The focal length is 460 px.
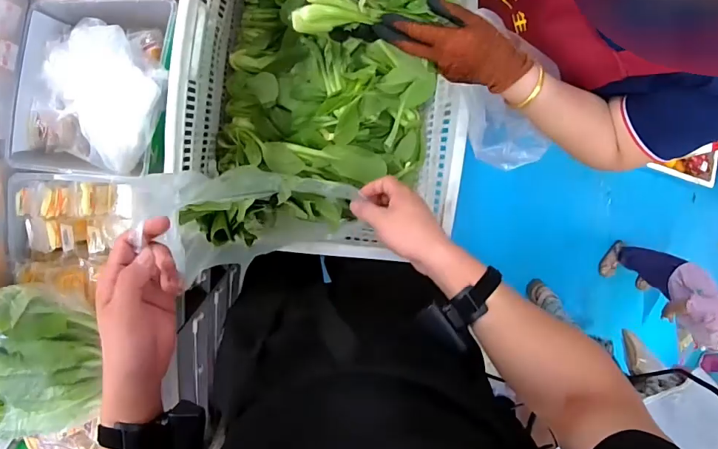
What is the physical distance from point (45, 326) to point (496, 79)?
27.28 inches

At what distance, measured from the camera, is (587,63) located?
18.32 inches

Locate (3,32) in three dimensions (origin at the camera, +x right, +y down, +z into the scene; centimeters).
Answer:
(-58.0, -33.1, 52.9)

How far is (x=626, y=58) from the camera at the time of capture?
0.419 metres

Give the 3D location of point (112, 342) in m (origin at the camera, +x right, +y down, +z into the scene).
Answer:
(-0.209, 0.098, 0.335)

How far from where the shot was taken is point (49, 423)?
571mm

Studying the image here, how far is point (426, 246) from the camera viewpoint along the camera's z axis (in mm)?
516

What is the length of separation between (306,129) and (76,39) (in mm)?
426

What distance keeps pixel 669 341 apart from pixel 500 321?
67.94 inches

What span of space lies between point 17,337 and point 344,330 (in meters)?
0.486

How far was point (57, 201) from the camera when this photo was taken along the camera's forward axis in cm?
66.6

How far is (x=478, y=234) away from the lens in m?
1.625

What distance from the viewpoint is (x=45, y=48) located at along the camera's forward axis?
0.639 metres

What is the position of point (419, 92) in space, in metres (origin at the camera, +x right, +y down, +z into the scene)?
(0.107, -0.230, 0.764)

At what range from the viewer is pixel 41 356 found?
533 mm

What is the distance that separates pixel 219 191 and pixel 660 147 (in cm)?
52.9

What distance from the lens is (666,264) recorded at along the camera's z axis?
142.4cm
